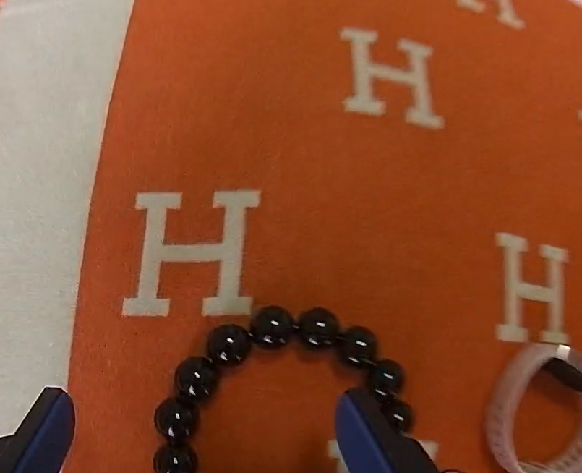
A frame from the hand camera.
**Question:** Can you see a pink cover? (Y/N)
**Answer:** N.

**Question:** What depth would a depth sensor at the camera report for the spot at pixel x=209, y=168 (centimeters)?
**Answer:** 15.4

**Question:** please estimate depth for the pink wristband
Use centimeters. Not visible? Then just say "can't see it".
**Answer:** 15.2

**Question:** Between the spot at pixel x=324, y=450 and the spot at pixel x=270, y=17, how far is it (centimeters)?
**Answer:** 17.1

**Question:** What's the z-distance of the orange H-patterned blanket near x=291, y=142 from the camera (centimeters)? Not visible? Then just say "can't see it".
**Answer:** 16.2

